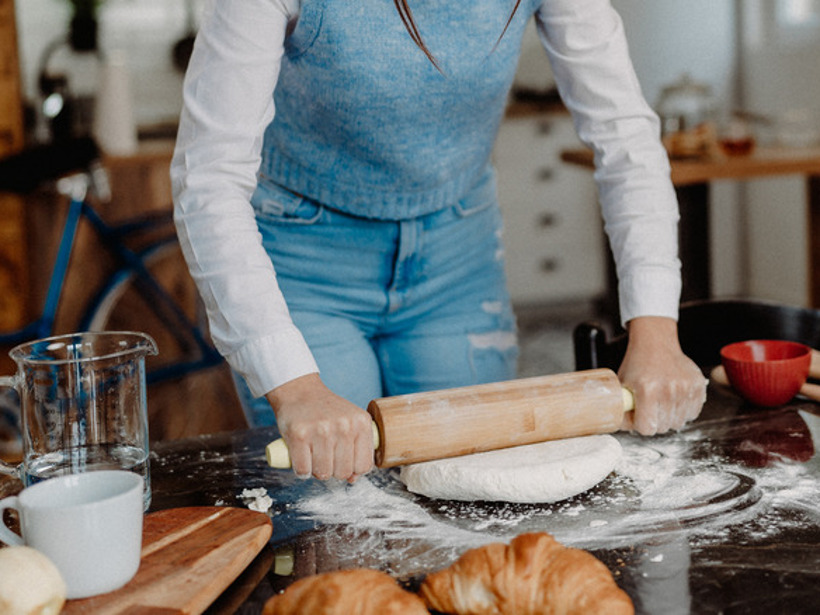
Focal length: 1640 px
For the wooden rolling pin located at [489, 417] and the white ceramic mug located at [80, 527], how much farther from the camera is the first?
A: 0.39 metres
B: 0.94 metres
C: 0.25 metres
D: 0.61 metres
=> C
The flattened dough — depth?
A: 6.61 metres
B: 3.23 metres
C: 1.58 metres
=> C
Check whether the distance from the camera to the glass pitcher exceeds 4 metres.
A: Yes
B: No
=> B
